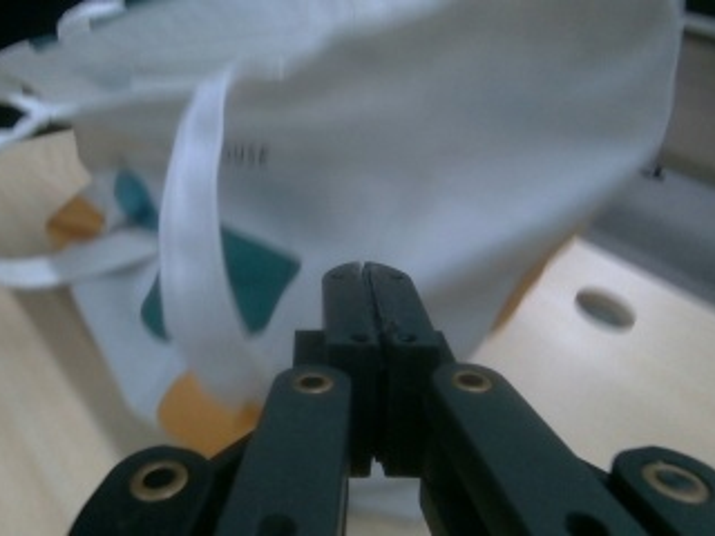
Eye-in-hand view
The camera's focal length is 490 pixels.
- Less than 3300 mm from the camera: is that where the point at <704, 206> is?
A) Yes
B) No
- A
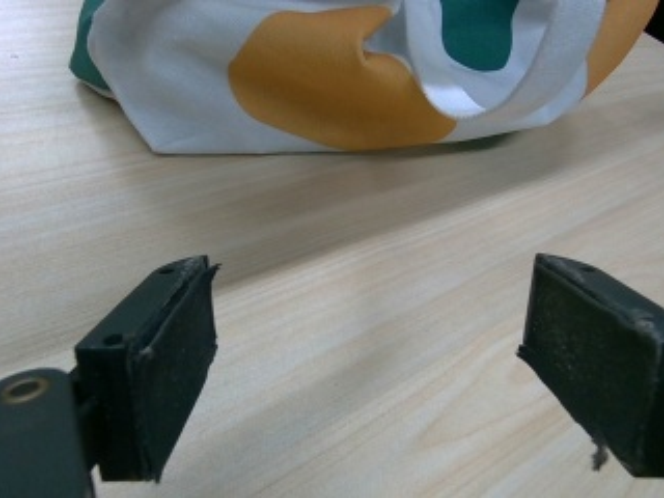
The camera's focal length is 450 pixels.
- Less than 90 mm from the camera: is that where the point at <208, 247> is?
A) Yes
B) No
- B
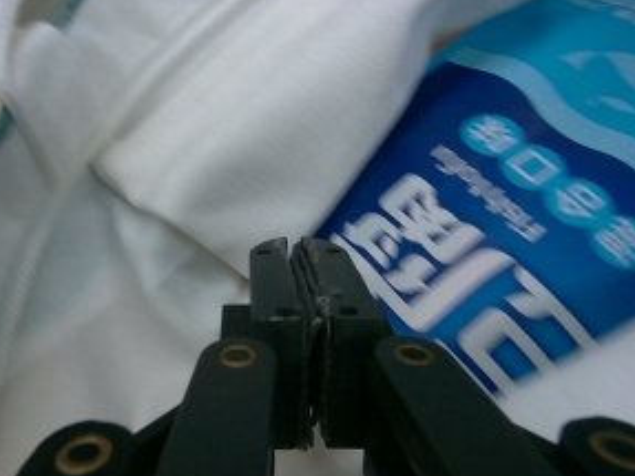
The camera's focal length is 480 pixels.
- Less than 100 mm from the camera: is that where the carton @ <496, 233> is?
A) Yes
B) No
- B
